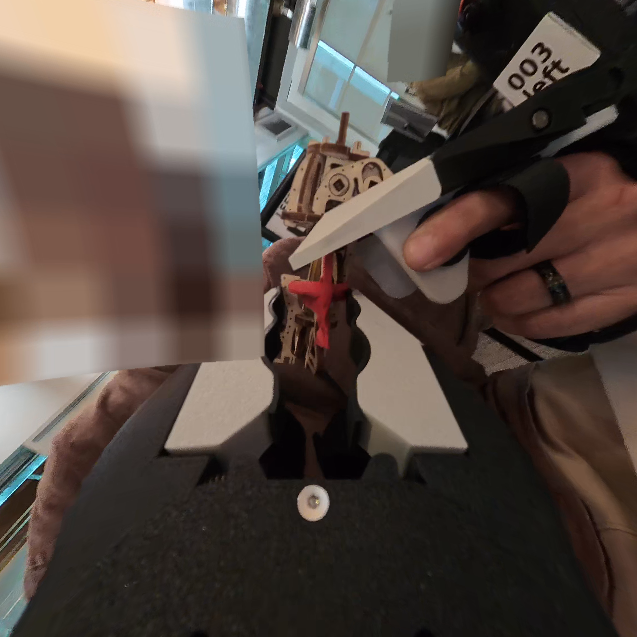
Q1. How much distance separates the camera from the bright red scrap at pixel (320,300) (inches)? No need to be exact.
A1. 5 in

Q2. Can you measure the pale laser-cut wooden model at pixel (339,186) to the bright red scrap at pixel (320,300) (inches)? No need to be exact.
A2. 2 in

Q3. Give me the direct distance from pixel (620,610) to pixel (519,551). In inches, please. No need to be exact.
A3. 12 in

